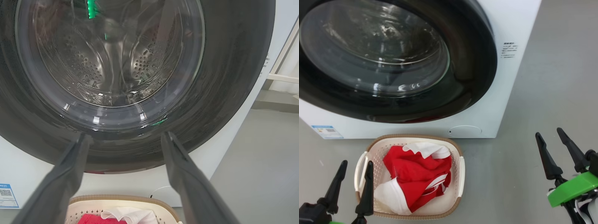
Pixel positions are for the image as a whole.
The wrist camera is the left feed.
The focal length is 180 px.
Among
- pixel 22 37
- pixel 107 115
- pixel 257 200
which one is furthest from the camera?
pixel 257 200

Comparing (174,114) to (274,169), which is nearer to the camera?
(174,114)

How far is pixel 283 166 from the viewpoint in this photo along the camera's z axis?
1023 millimetres

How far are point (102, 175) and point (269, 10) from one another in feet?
1.56

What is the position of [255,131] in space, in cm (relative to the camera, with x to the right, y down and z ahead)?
(71.6, 13.1, 129.2)

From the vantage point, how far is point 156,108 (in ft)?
1.34

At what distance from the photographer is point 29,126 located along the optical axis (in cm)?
32.4

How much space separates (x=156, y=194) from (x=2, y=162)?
402 mm

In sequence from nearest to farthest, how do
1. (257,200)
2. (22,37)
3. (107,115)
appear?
(22,37) < (107,115) < (257,200)

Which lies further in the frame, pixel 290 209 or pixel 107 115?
pixel 290 209

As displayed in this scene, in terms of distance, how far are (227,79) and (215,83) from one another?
0.84 inches

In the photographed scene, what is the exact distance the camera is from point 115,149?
15.77 inches

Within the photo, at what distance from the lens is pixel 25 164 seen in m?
0.37

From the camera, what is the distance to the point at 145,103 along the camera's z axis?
1.344 feet

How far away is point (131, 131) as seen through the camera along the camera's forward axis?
40.5 centimetres

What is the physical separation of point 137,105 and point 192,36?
0.17 meters

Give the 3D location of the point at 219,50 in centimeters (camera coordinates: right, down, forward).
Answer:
(12.2, -10.9, 33.6)

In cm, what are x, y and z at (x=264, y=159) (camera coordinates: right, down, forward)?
(62.1, 26.2, 103.2)

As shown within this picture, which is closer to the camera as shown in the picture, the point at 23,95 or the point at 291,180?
the point at 23,95

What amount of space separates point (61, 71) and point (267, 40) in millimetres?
356

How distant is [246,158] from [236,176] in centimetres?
18.9

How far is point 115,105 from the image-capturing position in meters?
0.40

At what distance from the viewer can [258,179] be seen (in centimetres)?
88.2
